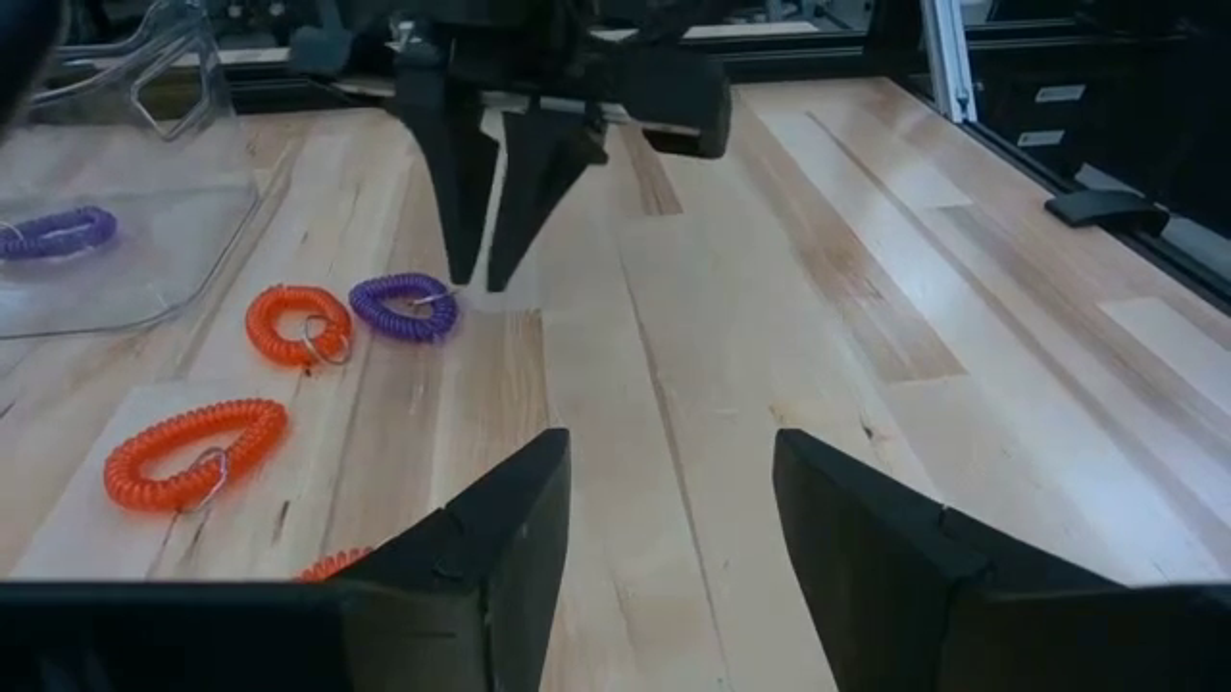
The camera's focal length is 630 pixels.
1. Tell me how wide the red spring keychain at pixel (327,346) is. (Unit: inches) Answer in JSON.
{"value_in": 1.9}
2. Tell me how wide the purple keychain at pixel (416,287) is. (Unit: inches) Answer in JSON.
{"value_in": 1.9}
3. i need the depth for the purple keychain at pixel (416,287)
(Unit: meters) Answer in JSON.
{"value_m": 0.306}
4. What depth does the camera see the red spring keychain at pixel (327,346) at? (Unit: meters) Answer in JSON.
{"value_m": 0.274}
